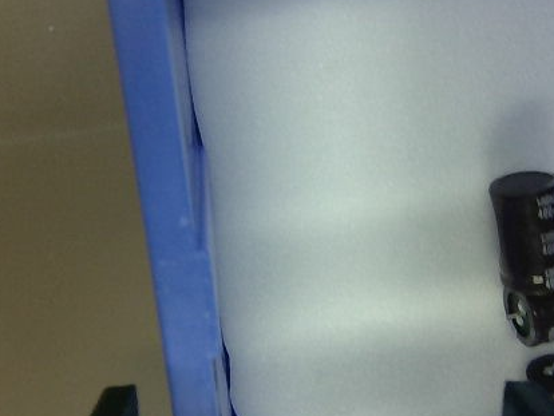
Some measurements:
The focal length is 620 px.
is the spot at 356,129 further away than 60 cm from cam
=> no
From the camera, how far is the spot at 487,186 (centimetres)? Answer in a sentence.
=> The range from the camera to the spot at 487,186 is 27.4 cm.
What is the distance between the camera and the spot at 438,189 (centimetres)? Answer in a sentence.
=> In camera coordinates, the spot at 438,189 has a depth of 27.1 cm.
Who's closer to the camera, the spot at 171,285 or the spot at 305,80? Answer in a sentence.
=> Looking at the spot at 171,285 and the spot at 305,80, the camera sits closer to the spot at 171,285.
